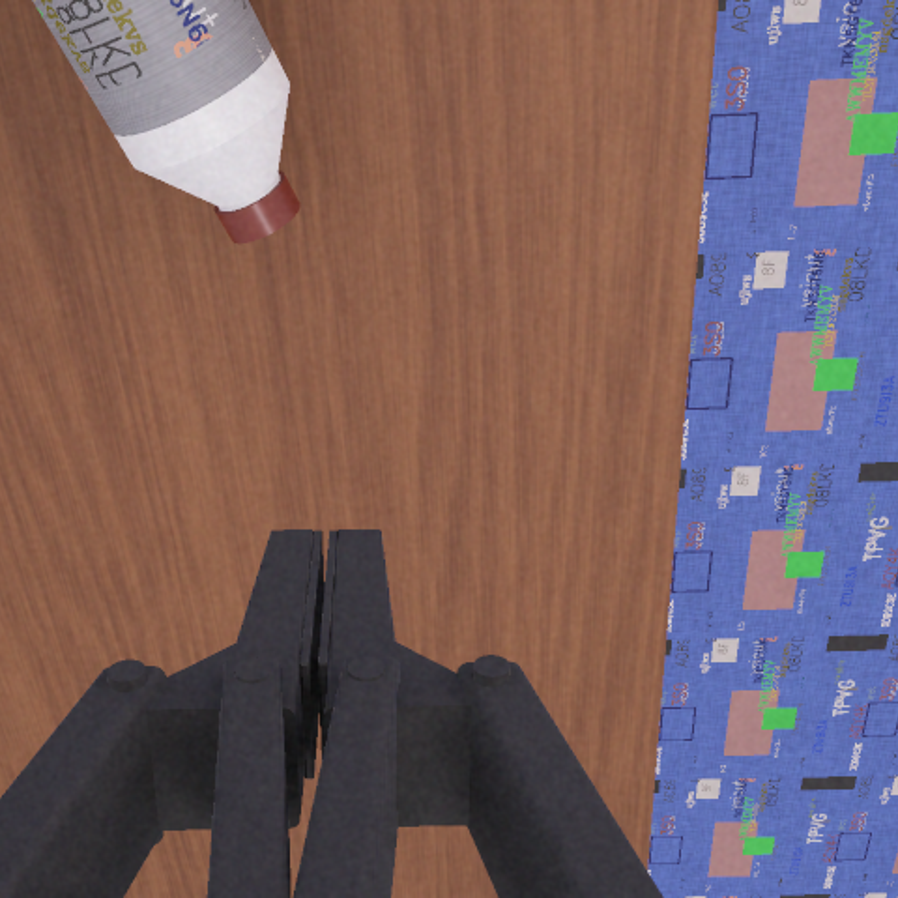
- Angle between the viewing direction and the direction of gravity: 36°
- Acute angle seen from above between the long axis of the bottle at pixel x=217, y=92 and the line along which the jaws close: 66°
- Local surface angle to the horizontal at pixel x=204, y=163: 34°
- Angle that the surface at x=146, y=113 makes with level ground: 14°
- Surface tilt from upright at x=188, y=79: 71°
